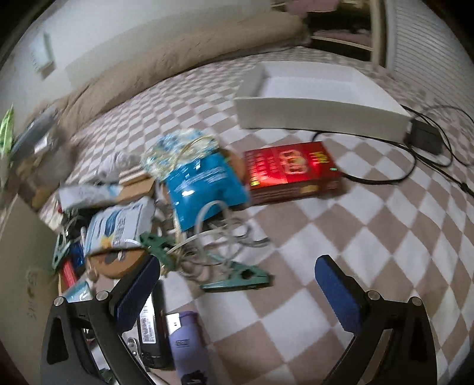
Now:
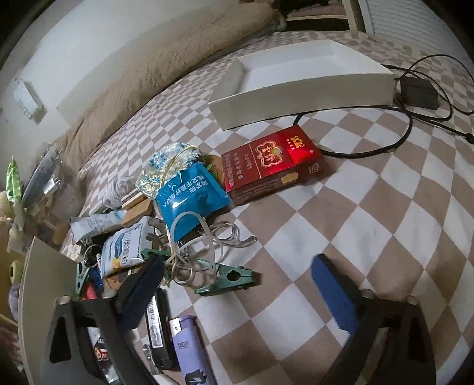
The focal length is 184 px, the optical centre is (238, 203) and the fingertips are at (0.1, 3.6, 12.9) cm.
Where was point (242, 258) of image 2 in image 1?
[255, 258]
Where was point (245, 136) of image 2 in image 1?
[263, 139]
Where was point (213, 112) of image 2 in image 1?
[237, 108]
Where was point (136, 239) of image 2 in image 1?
[134, 220]
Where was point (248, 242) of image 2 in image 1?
[262, 242]
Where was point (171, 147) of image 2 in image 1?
[184, 132]
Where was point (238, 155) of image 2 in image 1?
[262, 156]
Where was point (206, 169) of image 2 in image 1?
[225, 163]
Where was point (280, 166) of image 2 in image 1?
[304, 176]
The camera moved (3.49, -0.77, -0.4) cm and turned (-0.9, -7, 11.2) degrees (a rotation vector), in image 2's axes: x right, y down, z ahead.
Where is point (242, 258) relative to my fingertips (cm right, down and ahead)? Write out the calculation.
Match in image 1: (255, 258)
Lens distortion: small
Without the rotation = (255, 258) rotated by (0.9, 7, -11.2) degrees = (288, 249)
Parallax in x = 288 - 242 = 46 px
Pixels from centre = 288 - 238 = 50 px
Depth = (focal length × move right - pixels from centre × move ahead) / parallax = (184 × 3.49 - 50 × (-0.4)) / 46 = (642.16 - (-20)) / 46 = 662.16 / 46 = 14.4 cm
Right of the camera = (x - centre x) × depth / focal length = (242 - 238) × 14.4 / 184 = 0.3 cm
Down from the camera = (y - centre y) × depth / focal length = (258 - 203) × 14.4 / 184 = 4.3 cm
From the fingertips = (right, down, depth) - fingertips = (0.3, 4.3, 14.4) - (0.1, 3.6, 12.9) = (0.2, 0.7, 1.5) cm
If I closed now, would that point be between the fingertips? maybe
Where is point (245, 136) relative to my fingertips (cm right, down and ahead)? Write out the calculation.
Match in image 1: (263, 139)
Lens distortion: small
Without the rotation = (263, 139) rotated by (0.9, 7, -11.2) degrees = (273, 128)
Parallax in x = 273 - 245 = 28 px
Pixels from centre = 273 - 238 = 35 px
Depth = (focal length × move right - pixels from centre × move ahead) / parallax = (184 × 3.49 - 35 × (-0.4)) / 28 = (642.16 - (-14)) / 28 = 656.16 / 28 = 23.4 cm
Right of the camera ≈ 0.9 cm
Down from the camera ≈ -9.1 cm
From the fingertips = (right, down, depth) - fingertips = (0.9, -9.1, 23.4) - (0.1, 3.6, 12.9) = (0.8, -12.7, 10.5) cm
If I closed now, would that point be between the fingertips? no
